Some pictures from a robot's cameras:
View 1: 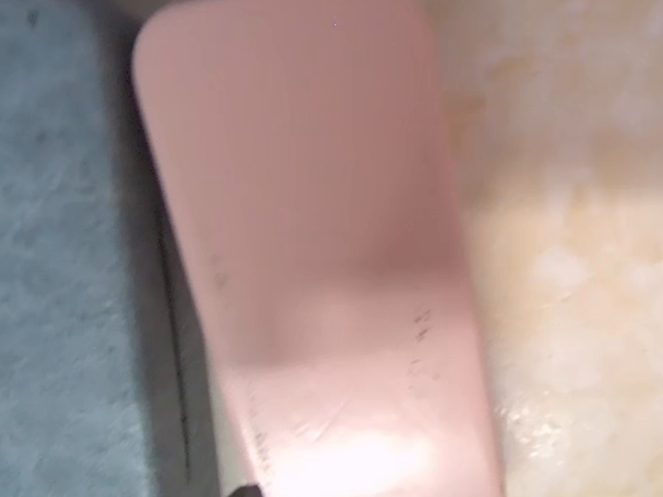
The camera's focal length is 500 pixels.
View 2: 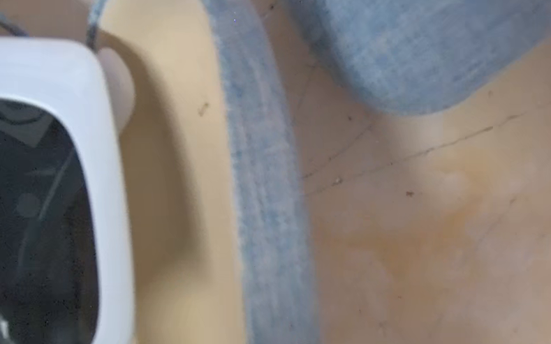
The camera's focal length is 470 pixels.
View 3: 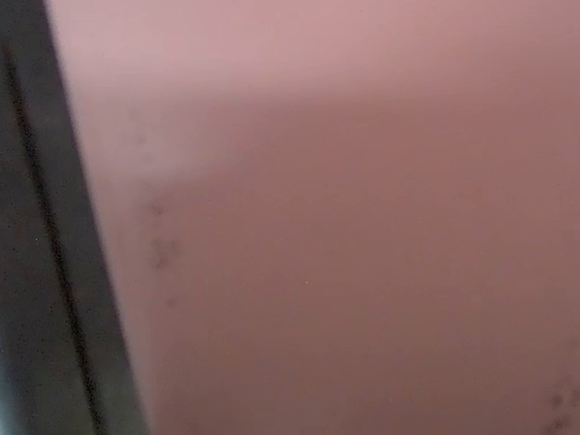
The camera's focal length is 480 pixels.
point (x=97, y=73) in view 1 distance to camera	5.0 inches
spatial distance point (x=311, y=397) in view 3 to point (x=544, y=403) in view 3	1.2 inches
